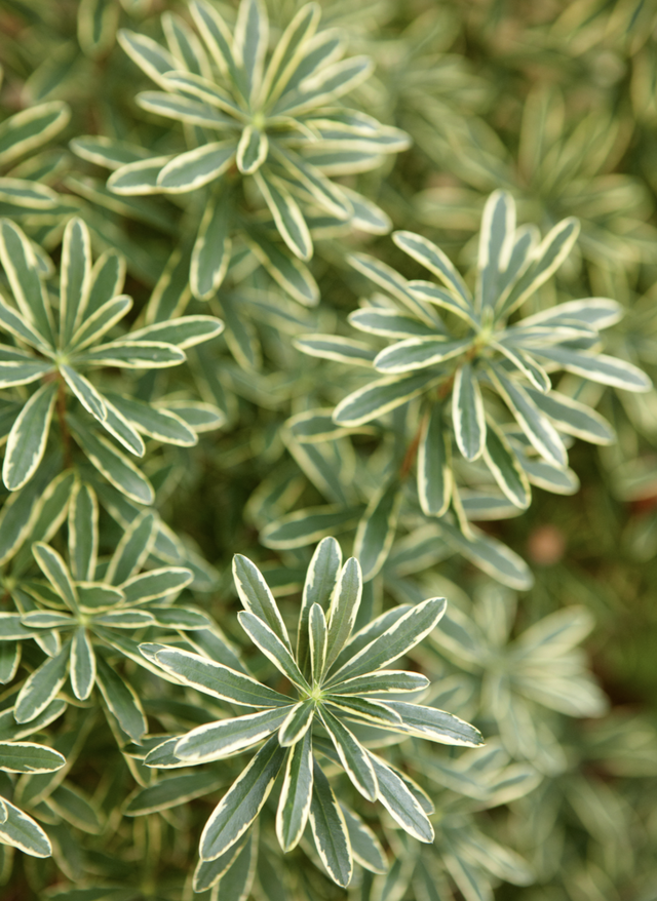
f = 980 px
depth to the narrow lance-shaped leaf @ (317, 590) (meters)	0.247
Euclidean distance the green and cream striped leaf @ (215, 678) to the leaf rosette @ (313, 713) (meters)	0.025
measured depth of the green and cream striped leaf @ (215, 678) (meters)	0.234
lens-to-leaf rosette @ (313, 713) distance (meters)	0.235
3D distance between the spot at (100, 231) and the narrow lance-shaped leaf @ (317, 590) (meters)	0.161
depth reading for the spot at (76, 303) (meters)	0.276
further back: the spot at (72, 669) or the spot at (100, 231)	spot at (100, 231)
